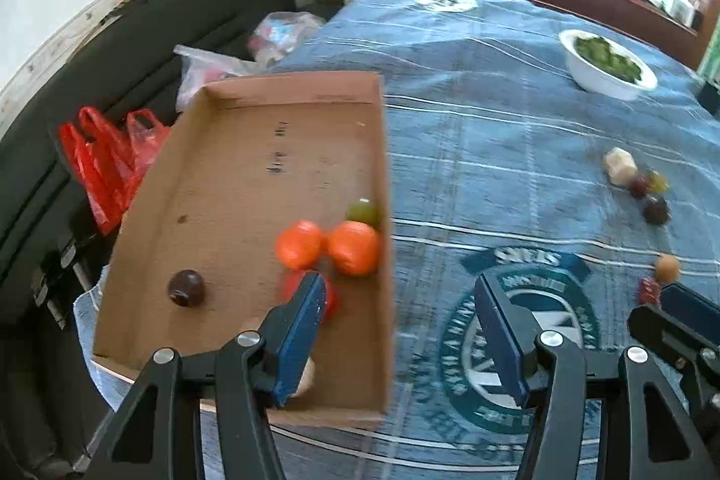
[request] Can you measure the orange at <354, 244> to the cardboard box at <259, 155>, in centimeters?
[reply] approximately 14.4 centimeters
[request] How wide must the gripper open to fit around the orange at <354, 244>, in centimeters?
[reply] approximately 3.2 centimeters
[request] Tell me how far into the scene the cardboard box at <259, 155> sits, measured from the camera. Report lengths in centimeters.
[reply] approximately 26.4 centimeters
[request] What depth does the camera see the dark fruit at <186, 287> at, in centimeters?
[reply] approximately 16.4 centimeters
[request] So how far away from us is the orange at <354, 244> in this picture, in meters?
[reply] approximately 0.187 meters
